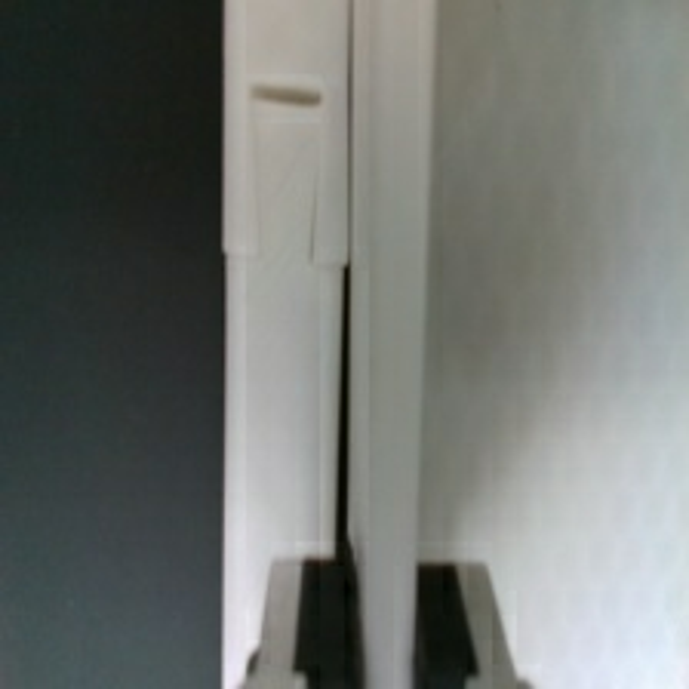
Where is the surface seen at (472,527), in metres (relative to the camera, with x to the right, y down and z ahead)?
(0.035, 0.030, 0.138)

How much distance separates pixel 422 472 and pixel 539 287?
4.2cm

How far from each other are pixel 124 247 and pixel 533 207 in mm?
102

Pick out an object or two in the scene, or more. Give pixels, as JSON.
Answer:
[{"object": "tabletop panel", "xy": [293, 339]}]

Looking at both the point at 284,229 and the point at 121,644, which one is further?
the point at 121,644

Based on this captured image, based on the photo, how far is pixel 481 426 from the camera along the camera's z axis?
135 mm

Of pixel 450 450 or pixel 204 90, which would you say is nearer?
pixel 204 90

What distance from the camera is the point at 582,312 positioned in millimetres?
131

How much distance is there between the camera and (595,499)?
13.6 cm

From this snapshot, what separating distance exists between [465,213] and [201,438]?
7.5cm

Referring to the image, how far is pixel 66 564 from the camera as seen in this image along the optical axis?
0.123 meters

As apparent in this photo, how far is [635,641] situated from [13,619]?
169 mm

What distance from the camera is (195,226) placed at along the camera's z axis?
113 mm

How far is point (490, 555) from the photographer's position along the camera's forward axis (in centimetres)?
13.8

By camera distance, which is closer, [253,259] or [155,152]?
[253,259]

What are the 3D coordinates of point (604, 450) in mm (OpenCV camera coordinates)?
(70, 17, 135)

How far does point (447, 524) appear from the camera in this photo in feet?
0.451

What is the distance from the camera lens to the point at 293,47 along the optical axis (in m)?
0.082
